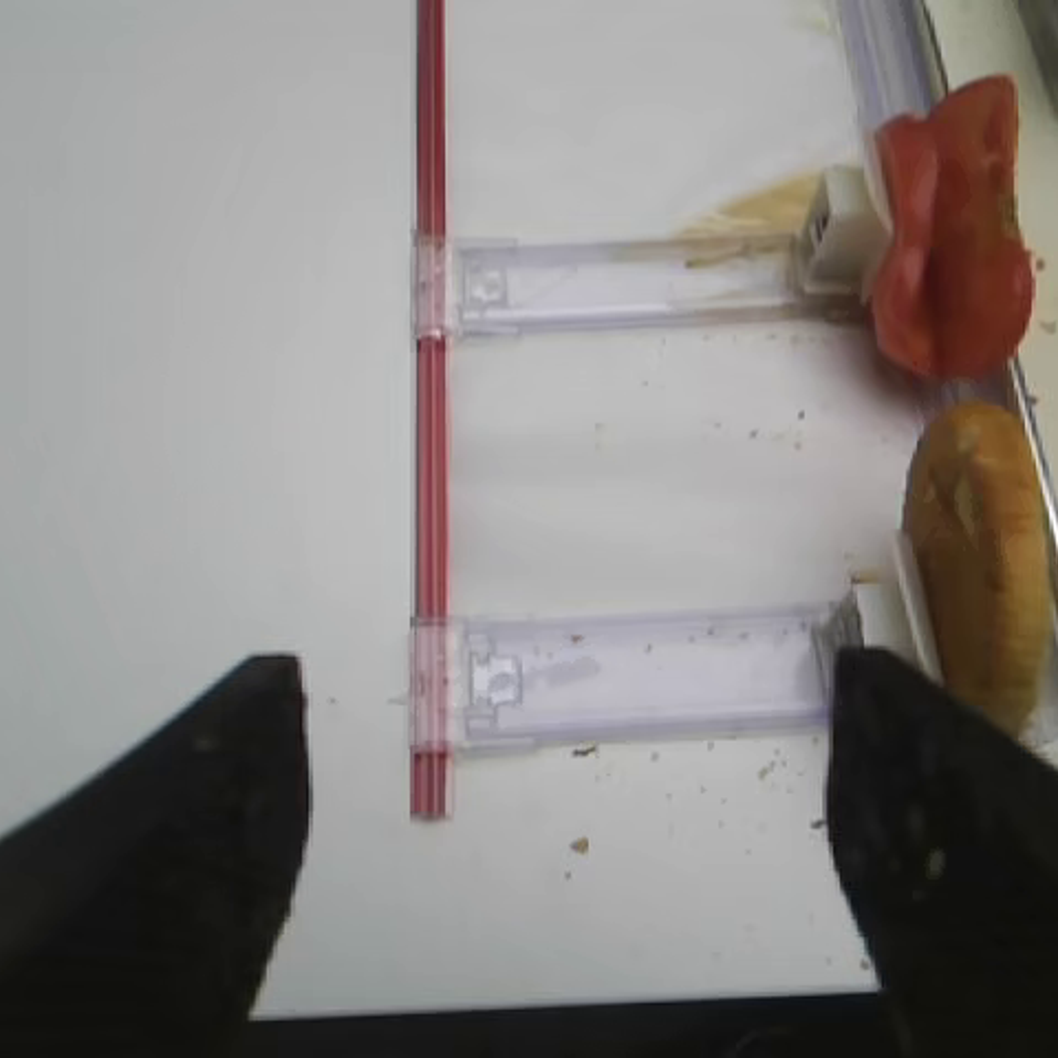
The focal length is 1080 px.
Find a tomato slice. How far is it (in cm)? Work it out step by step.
Pixel: (948, 329)
Edges: (952, 93), (952, 378)
Apparent span = 378 - 93 = 285 px
Real span ≈ 8.8 cm
Distance = focal length × real span / apparent span = 1080 × 8.8 / 285 = 33.3 cm
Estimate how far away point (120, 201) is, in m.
0.395
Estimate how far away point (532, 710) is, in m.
0.317
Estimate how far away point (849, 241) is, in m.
0.344
